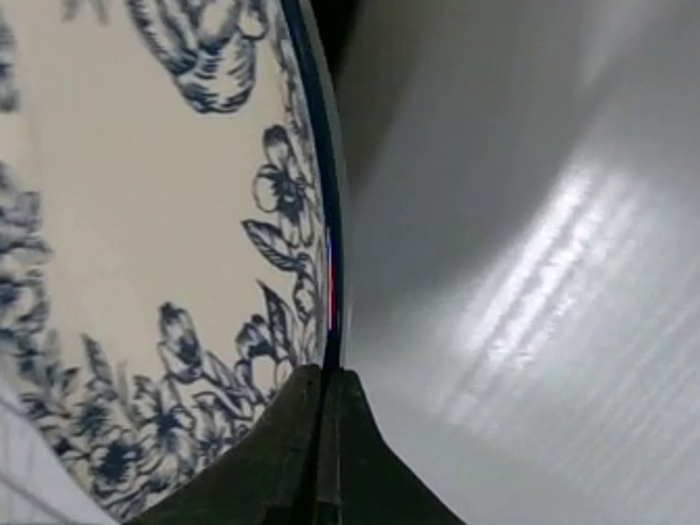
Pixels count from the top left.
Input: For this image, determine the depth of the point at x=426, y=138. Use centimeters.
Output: 21.4cm
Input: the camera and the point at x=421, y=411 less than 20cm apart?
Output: no
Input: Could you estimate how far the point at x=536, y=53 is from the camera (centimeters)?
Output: 19.2cm
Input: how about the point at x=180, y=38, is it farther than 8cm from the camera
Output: yes
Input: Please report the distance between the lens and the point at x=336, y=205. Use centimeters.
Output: 15.2cm
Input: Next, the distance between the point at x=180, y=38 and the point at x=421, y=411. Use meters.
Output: 0.129m
